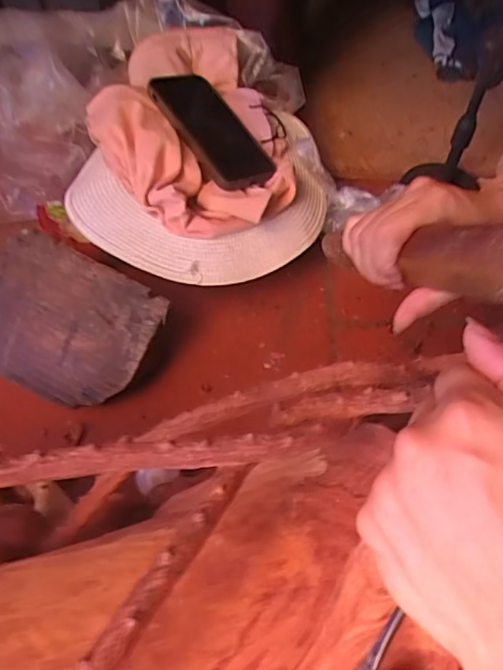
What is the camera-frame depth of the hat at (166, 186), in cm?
58.9
